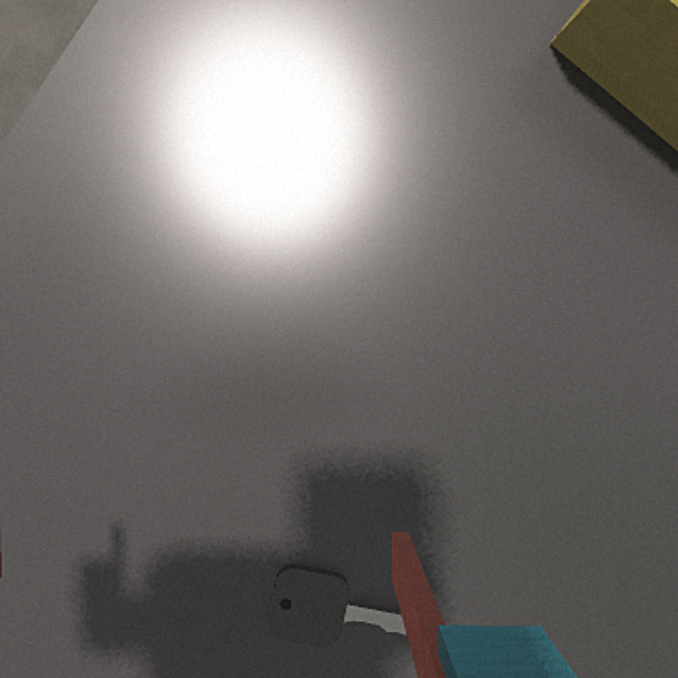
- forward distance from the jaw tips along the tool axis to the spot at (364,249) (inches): 2
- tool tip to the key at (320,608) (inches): 3
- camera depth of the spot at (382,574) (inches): 7
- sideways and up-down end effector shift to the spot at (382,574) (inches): 2 right; 2 down
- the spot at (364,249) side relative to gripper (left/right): right
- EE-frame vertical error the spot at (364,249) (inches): 3 up
